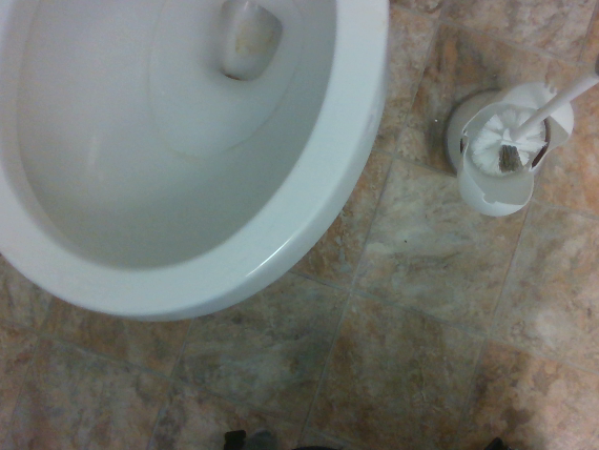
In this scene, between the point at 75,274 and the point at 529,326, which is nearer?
the point at 75,274

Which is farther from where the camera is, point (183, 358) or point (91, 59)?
point (183, 358)

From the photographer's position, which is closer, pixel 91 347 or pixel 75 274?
pixel 75 274

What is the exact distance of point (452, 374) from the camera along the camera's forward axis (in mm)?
847

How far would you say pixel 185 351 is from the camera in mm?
869

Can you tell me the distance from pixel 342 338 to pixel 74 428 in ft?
1.265

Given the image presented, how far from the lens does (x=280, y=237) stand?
1.544 ft

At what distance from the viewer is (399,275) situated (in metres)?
0.856

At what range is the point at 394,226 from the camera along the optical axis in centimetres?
86.0

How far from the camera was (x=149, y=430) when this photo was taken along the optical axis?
0.872 meters

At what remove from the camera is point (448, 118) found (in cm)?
86.2

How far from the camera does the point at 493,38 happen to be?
86.1 centimetres

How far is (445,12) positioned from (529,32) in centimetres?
11.5

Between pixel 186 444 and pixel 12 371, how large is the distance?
261mm

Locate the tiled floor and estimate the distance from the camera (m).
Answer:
(416, 315), 0.854 m

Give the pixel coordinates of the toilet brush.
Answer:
(548, 115)

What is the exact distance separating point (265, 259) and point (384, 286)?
417mm

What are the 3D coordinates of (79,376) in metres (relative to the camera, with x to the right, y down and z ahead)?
(-0.301, 0.208, 0.880)

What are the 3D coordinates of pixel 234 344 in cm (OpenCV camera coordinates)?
(-8.7, 16.1, 86.3)
